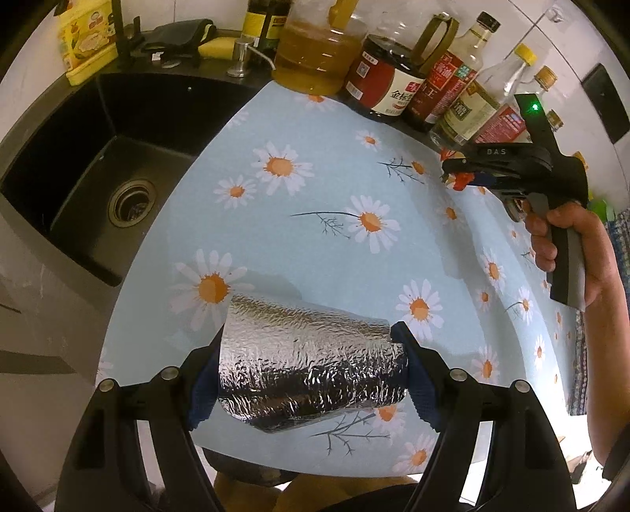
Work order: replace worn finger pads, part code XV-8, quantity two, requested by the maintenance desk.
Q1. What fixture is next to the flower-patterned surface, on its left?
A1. A dark sink is to the left of the flower-patterned surface.

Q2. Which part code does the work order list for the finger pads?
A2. XV-8

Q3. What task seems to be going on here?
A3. Handling a foil-wrapped item with grippers

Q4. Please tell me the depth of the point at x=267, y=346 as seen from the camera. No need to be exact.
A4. 9 centimeters

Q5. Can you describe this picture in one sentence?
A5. A foil-wrapped item is held between gripper jaws above a light blue, daisy-patterned surface beside a dark sink, with bottles at the back and a hand holding a second gripper device on the right.

